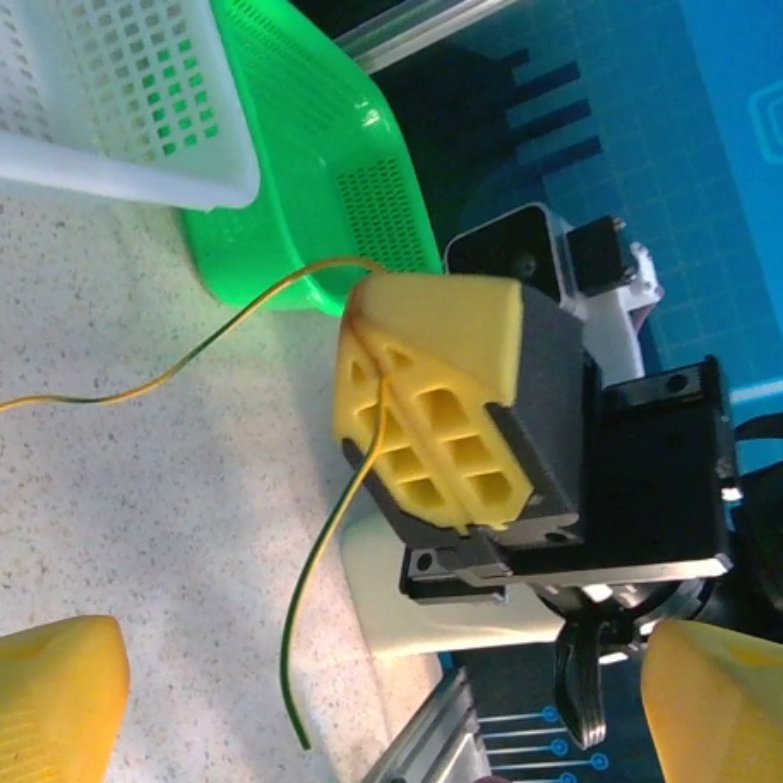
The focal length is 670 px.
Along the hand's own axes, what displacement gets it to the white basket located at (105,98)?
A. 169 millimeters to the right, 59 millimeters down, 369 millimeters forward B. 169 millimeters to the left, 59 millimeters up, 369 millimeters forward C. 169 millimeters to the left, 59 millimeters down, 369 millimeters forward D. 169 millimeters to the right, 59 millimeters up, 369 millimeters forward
B.
